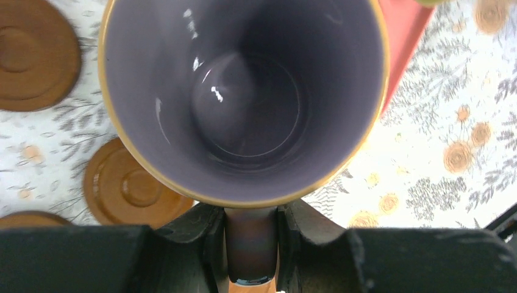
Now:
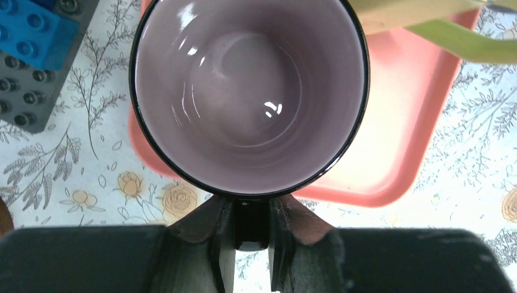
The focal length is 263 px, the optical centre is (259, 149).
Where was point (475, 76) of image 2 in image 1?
[432, 50]
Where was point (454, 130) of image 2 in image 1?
[416, 86]
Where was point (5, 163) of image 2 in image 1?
[93, 19]
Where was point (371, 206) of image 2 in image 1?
hidden
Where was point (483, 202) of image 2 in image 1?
[431, 150]
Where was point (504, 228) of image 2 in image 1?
[444, 176]
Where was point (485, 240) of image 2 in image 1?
[430, 184]
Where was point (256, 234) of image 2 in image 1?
moved
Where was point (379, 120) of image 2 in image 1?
hidden
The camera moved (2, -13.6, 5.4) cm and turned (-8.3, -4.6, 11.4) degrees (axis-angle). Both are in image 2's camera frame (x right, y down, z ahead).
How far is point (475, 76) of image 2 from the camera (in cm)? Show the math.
Same point in image 1: (432, 50)
Lens distortion: small
Without the rotation = (432, 50) rotated by (8.3, 4.6, -11.4) degrees = (449, -44)
Disparity in y = -44 - 76 = -120 px
Pixels from centre = -44 - 149 = -193 px
Depth = (focal length * move down - pixels from centre * move ahead) / disparity = (263 * (-13.6) - (-193) * 5.4) / (-120) = (-3576.8 - (-1042.2)) / (-120) = -2534.6 / (-120) = 21.1 cm
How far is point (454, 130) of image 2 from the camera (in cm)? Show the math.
Same point in image 1: (416, 86)
Lens distortion: small
Without the rotation = (416, 86) rotated by (8.3, 4.6, -11.4) degrees = (435, 3)
Disparity in y = 3 - 130 = -127 px
Pixels from centre = 3 - 149 = -146 px
Depth = (focal length * move down - pixels from centre * move ahead) / disparity = (263 * (-13.6) - (-146) * 5.4) / (-127) = (-3576.8 - (-788.4)) / (-127) = -2788.4 / (-127) = 22.0 cm
